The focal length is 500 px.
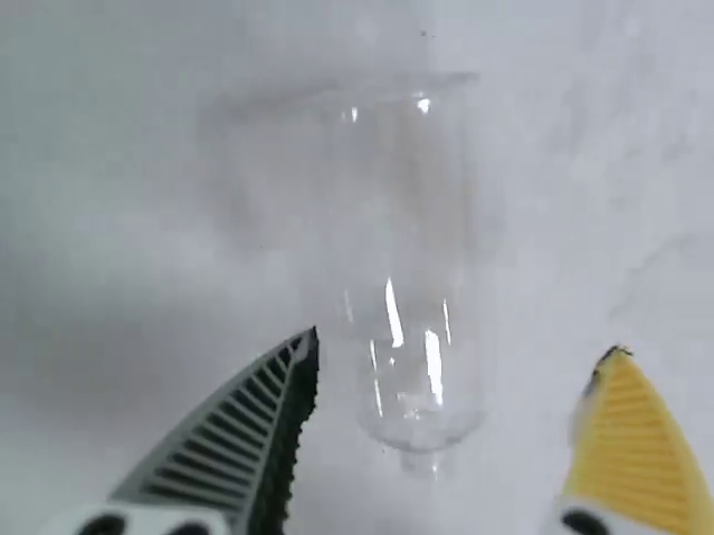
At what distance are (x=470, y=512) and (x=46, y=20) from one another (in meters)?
0.201

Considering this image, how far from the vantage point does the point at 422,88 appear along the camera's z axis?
0.416 feet

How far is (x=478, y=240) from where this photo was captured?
0.472 feet

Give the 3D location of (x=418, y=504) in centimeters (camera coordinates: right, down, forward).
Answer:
(2.3, 8.7, 18.6)

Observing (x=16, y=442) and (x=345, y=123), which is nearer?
(x=345, y=123)

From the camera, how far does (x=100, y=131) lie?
0.131 meters

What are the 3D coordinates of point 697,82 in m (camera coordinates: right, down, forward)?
(0.085, -0.046, 0.126)

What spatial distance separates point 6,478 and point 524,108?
21.1 cm

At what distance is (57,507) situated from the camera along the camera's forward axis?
18.5 cm

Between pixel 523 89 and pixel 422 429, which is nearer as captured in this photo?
pixel 523 89

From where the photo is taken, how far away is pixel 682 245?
145 mm

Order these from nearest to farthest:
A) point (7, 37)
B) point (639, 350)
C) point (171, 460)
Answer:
point (171, 460) < point (7, 37) < point (639, 350)

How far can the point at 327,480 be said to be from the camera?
18.0cm

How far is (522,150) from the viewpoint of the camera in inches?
5.25

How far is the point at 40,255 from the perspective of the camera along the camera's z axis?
145 mm

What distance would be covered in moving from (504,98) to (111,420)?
158mm

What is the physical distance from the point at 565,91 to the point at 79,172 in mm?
128

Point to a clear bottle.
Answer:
(401, 247)
